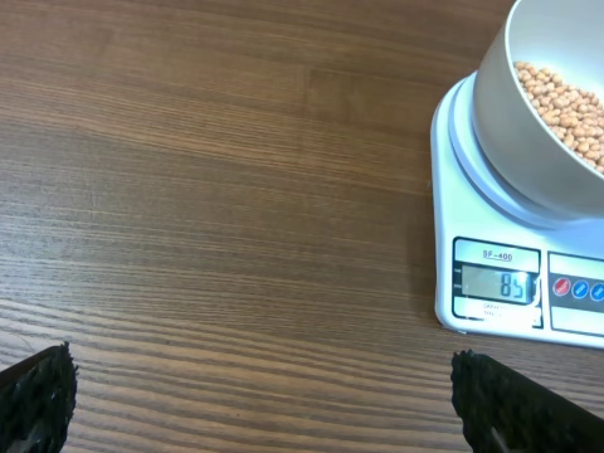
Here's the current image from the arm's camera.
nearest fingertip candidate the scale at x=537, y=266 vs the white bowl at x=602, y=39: scale
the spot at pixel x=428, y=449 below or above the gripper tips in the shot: below
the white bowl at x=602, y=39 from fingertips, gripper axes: right: 24.0 cm / up: 6.5 cm / forward: 25.7 cm
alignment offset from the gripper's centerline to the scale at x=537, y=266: right: 18.5 cm / down: 7.7 cm
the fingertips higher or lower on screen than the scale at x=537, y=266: lower
